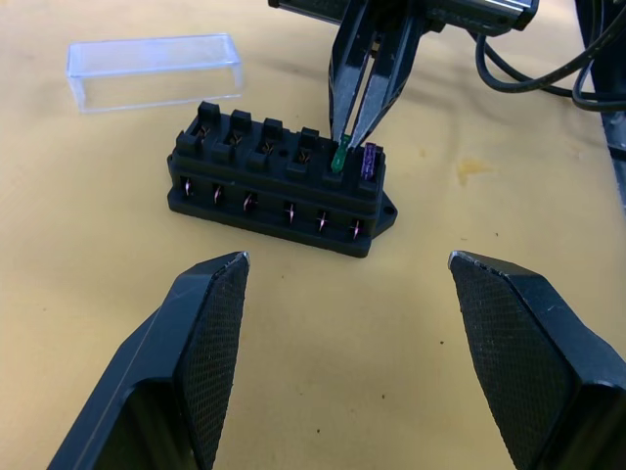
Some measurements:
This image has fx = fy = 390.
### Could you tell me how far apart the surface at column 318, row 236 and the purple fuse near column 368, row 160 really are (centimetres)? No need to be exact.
The surface at column 318, row 236 and the purple fuse near column 368, row 160 are 4 cm apart.

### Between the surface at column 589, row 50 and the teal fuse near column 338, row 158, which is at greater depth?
Between the surface at column 589, row 50 and the teal fuse near column 338, row 158, the one lying at greater depth is the surface at column 589, row 50.

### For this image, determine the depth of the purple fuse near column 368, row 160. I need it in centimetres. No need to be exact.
The estimated depth of the purple fuse near column 368, row 160 from the camera is 16 cm.

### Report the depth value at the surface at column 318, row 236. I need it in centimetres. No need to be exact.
From the viewpoint of this photo, the surface at column 318, row 236 is 17 cm away.

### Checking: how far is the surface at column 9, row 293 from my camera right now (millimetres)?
The surface at column 9, row 293 has a depth from the camera of 148 mm.

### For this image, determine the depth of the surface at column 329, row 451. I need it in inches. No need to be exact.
Relative to the camera, the surface at column 329, row 451 sits at a depth of 5 in.

